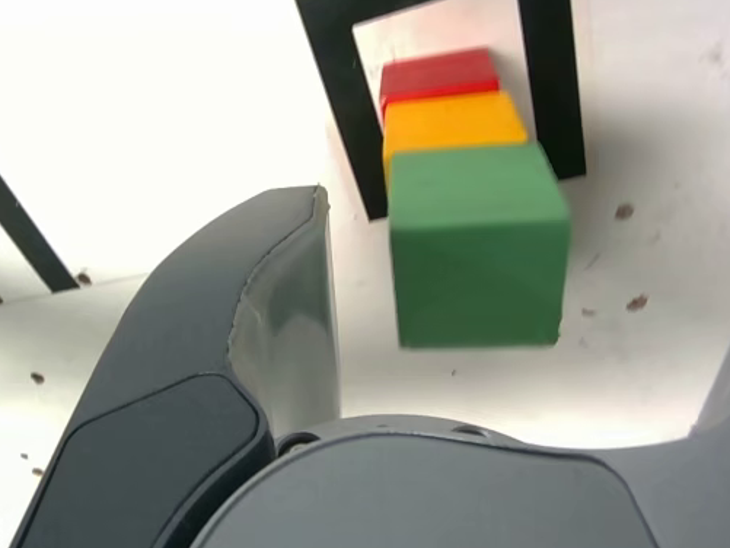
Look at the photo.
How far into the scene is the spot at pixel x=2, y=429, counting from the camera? It's about 39.8 centimetres away.
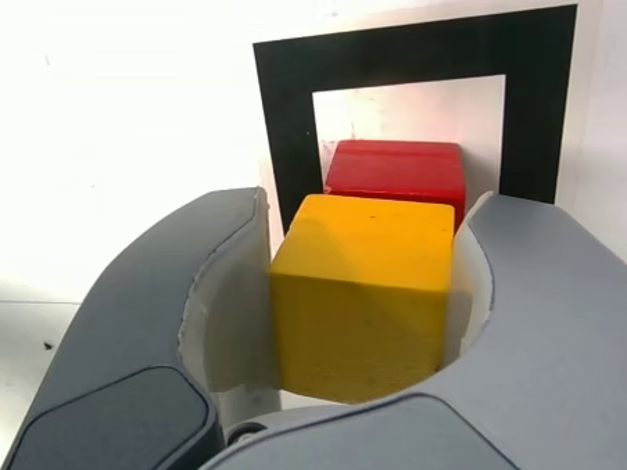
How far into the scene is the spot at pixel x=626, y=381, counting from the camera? It's about 6.6 centimetres away.
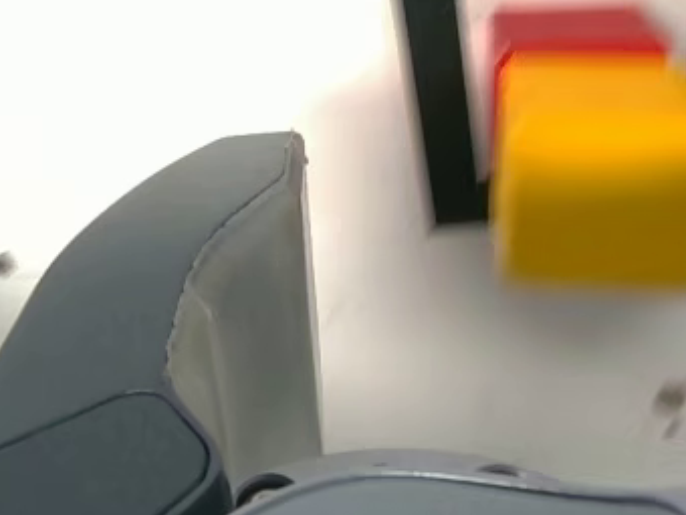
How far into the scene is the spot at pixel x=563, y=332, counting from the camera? It's about 27.8 centimetres away.
